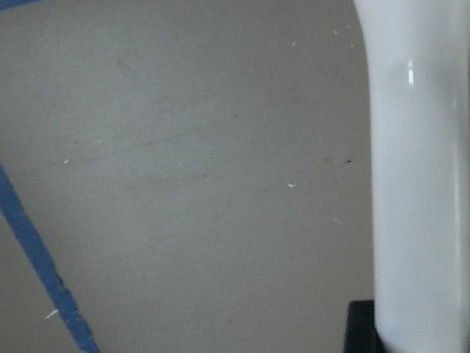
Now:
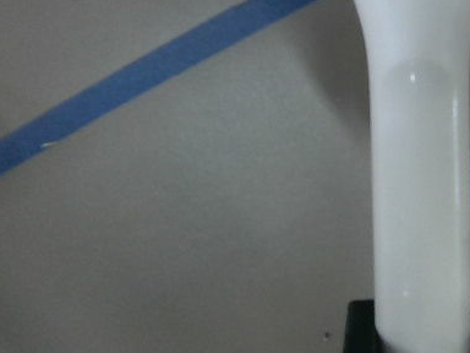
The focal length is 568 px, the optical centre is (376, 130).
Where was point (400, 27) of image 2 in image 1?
moved
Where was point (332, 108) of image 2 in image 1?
out of view
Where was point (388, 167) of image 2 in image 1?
moved
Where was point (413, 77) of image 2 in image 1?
moved
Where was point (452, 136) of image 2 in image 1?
moved
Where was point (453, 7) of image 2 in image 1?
moved
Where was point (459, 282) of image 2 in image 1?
moved
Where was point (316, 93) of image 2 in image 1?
out of view
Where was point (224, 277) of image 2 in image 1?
out of view
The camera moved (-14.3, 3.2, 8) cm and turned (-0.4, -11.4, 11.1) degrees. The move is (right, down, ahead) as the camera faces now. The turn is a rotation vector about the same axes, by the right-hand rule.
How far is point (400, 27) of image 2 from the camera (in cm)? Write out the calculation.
Same point in image 1: it moved, so can't triangulate
Depth: about 12.5 cm
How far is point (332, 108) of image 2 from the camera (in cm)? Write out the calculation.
Same point in image 1: out of view, so can't triangulate
Depth: about 18.9 cm
